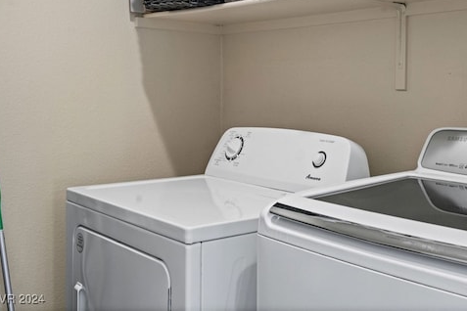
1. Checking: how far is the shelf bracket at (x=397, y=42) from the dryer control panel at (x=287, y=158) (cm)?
54.5 cm
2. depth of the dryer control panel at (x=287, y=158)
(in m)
2.964 m
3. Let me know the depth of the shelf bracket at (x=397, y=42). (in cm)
294.1 cm
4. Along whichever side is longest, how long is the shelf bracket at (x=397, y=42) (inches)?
11.9 in
